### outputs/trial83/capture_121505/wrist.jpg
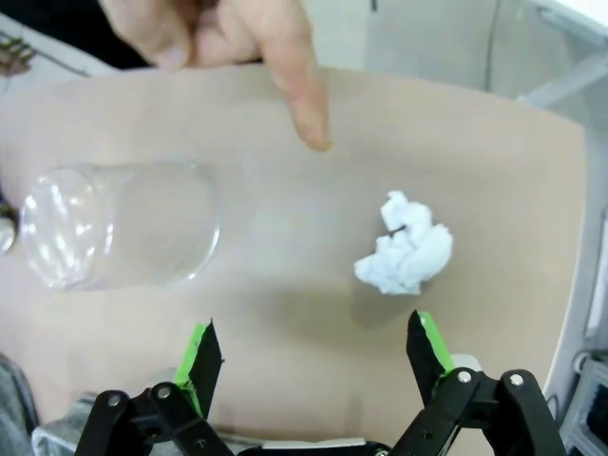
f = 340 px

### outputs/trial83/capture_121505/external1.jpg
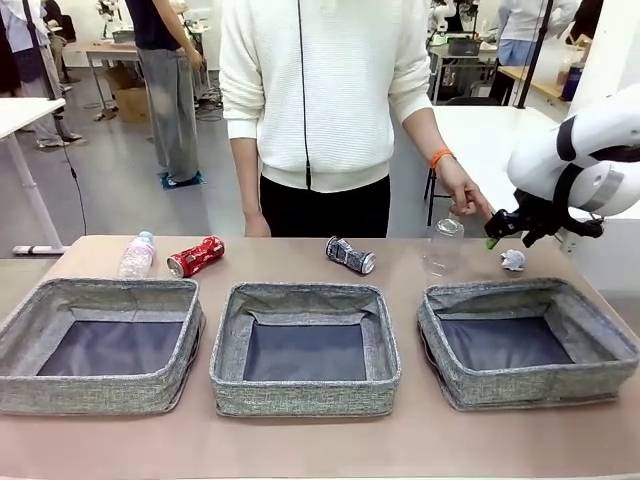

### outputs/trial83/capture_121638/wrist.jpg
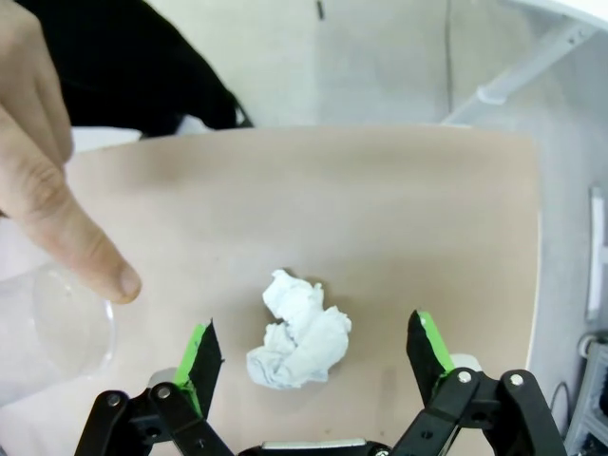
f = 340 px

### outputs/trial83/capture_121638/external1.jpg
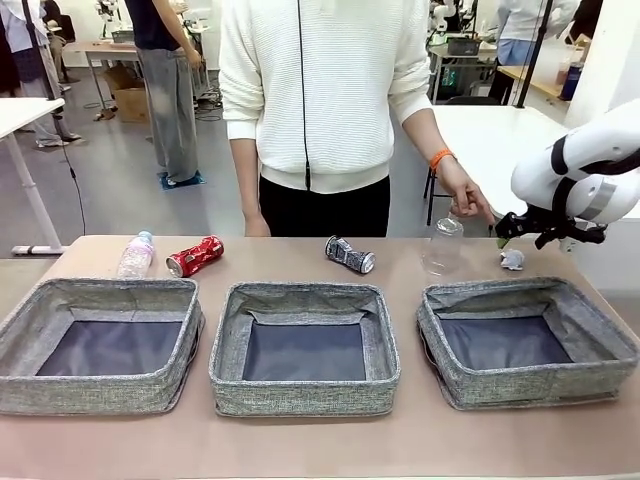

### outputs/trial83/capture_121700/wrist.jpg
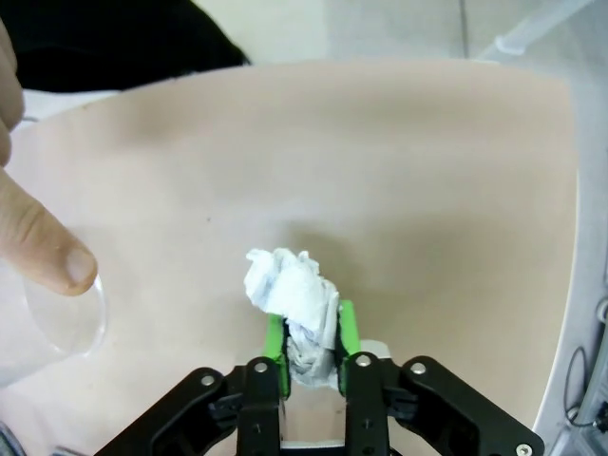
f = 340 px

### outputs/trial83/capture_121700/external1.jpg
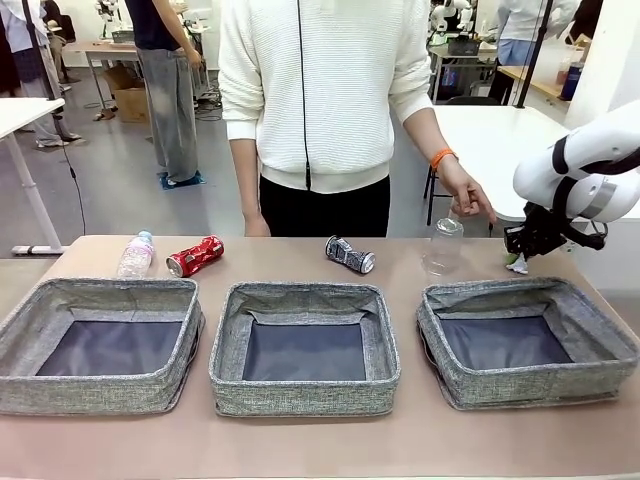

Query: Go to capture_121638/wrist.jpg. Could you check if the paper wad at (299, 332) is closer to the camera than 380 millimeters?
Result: yes
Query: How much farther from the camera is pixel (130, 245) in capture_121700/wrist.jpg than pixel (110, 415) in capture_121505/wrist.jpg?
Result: 97 millimeters
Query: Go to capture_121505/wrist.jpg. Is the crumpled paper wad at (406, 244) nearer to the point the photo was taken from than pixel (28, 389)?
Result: yes
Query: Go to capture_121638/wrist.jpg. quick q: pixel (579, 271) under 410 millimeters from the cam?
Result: no
